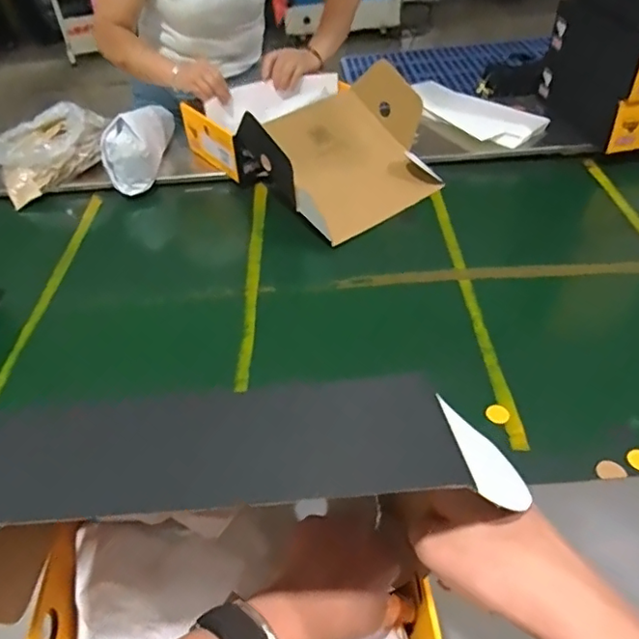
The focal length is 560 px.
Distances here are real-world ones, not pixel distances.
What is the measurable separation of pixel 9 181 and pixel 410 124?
858mm

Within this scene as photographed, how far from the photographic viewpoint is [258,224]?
3.530 feet

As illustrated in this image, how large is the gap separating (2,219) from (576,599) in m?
1.255

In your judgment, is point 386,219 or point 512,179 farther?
point 512,179

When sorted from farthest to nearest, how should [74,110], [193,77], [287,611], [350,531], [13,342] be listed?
1. [74,110]
2. [193,77]
3. [13,342]
4. [350,531]
5. [287,611]

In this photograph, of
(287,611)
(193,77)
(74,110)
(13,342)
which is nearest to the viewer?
(287,611)

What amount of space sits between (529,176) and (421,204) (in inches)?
12.42

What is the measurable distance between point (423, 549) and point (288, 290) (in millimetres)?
660

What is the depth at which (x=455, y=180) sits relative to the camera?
123.5 cm

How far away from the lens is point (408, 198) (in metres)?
1.082

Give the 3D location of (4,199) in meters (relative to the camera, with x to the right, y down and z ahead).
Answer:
(-0.670, -0.256, 1.194)

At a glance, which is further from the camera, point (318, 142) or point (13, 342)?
point (318, 142)

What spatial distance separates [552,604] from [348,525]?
0.201 meters

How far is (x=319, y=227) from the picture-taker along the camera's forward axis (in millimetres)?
1008

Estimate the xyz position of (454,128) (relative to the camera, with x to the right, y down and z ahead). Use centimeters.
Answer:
(31.0, -43.9, 129.3)

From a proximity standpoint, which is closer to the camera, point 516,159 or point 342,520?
point 342,520

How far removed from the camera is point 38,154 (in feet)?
3.947

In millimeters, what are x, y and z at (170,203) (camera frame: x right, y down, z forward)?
(-327, -255, 1232)

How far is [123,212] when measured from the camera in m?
1.213

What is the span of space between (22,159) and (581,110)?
4.075 feet

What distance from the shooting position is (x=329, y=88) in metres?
1.191

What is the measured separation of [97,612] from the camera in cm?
46.9

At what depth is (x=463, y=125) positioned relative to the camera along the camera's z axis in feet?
4.229
